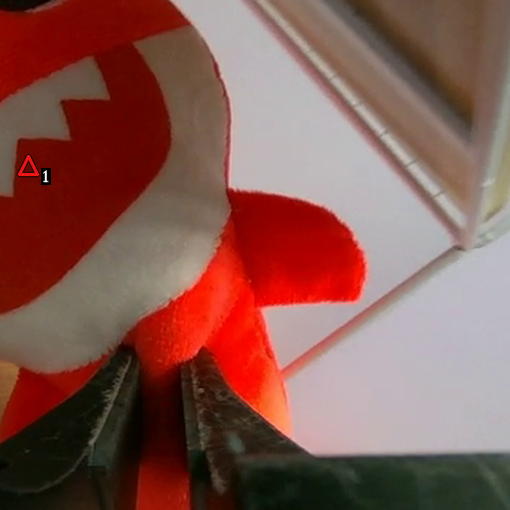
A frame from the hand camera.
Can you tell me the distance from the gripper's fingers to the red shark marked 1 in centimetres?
5.8
